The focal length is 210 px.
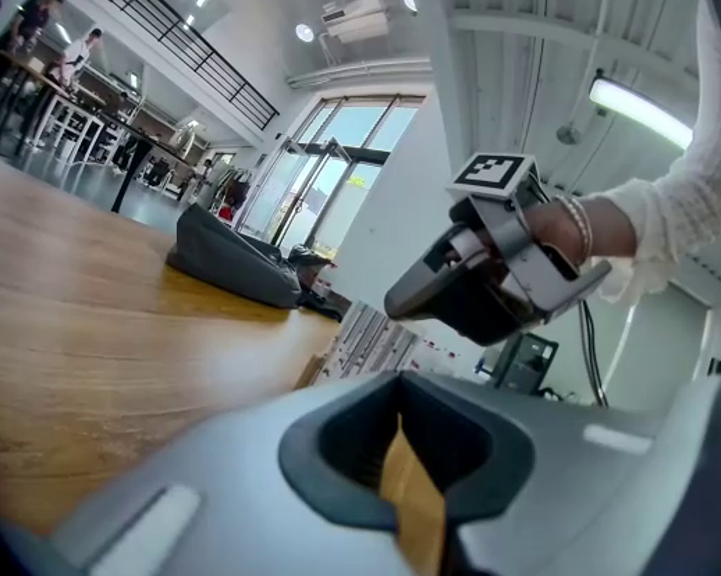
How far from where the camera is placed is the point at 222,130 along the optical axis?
4.116 meters

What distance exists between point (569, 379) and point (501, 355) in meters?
1.182

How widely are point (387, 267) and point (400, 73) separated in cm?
398.9

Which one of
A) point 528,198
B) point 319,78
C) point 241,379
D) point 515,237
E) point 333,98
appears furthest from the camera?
point 333,98

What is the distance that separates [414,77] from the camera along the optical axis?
2.843 metres

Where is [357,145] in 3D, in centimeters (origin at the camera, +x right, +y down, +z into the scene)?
(-14.2, -281.0, 363.5)

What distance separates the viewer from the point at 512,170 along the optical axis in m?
0.130

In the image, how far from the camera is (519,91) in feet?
3.374

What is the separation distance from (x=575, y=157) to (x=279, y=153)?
531.9 centimetres

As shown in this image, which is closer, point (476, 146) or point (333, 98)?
point (476, 146)

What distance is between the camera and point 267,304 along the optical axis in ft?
1.506

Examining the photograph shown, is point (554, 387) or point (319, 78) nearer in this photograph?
point (554, 387)

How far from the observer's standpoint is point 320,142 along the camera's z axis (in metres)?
4.110

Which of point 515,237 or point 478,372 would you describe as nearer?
point 515,237

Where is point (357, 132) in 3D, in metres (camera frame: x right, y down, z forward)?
(-0.163, -3.192, 3.700)

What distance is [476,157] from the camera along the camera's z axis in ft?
0.540

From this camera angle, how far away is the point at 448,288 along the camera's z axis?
0.176 m

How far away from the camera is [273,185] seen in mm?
4193

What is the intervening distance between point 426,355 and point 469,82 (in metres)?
2.850

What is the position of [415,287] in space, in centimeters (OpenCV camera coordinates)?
(4.5, 0.0, 17.0)

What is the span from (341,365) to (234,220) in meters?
5.013

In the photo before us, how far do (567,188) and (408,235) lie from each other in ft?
7.233

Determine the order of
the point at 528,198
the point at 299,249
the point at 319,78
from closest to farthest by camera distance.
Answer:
the point at 528,198 < the point at 299,249 < the point at 319,78
